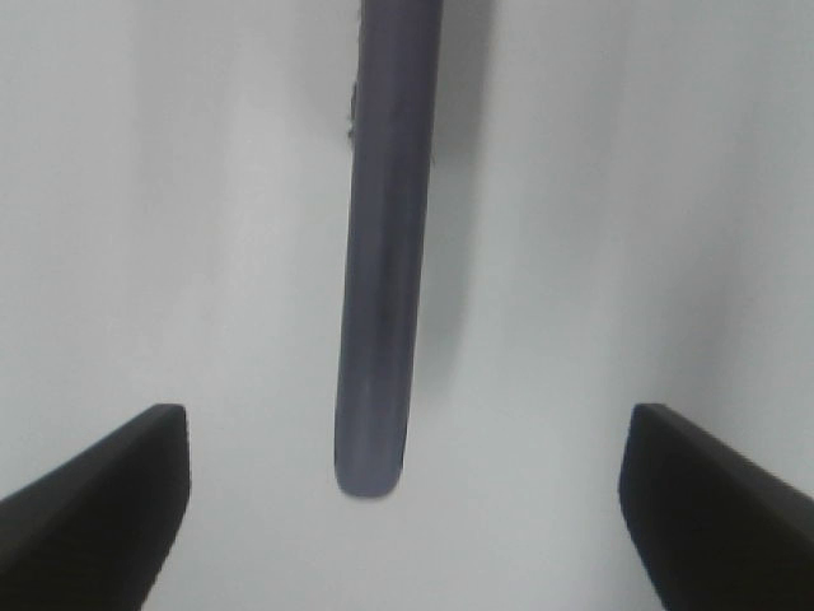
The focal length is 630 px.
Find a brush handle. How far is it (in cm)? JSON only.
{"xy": [400, 37], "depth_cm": 21.7}
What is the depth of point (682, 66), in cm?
33.6
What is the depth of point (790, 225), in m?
0.346
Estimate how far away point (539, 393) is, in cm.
34.5
